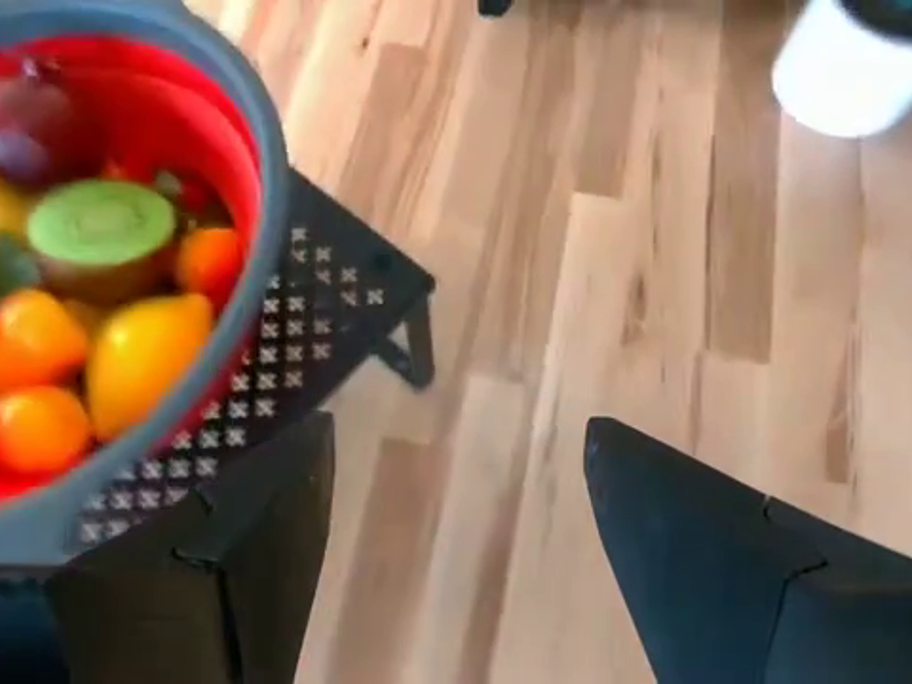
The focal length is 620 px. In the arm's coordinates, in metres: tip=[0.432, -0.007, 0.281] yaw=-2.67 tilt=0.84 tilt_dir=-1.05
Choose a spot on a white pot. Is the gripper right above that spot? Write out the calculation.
White pot: pixel (876, 56)
Going straight down, the gripper lands at: (456, 601)
Error right in the picture ≈ 0.267 m
Error up in the picture ≈ 0.292 m
Picture right, in the arm's axes = (cos(yaw), sin(yaw)) = (cos(-2.67), sin(-2.67)) = (-0.891, -0.454)
Picture up, in the arm's axes = (-sin(yaw), cos(yaw)) = (0.454, -0.891)
Move = error right × picture right + error up × picture up = 0.267 × (-0.891, -0.454) + 0.292 × (0.454, -0.891) = (-0.105, -0.381) m
Goal = tip + move = (0.432, -0.007) + (-0.105, -0.381) = (0.327, -0.388) m
Distance to move = √((-0.105)² + (-0.381)²) = 0.395 m
Lined up (within 0.02 m)? 0.395 ≥ 0.02, so no
